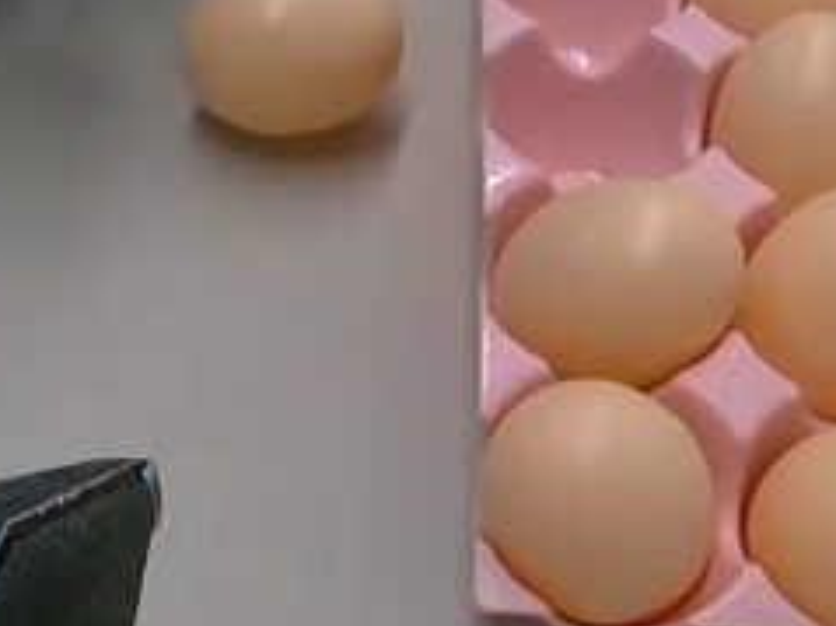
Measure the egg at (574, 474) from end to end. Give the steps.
True size ≈ 4.2 cm
Edges: (511, 411), (689, 589)
Size in the image = √((689 − 511)² + (589 − 411)²) = 252 px
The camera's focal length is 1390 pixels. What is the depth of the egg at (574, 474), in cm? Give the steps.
Distance = focal length × true size ÷ size in the image = 1390 × 4.2 ÷ 252 = 23.2 cm
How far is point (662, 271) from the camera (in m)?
0.25
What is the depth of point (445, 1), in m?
0.36
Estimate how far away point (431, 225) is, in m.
0.31
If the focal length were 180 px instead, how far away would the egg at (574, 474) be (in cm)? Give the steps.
Distance = focal length × true size ÷ size in the image = 180 × 4.2 ÷ 252 = 3.0 cm
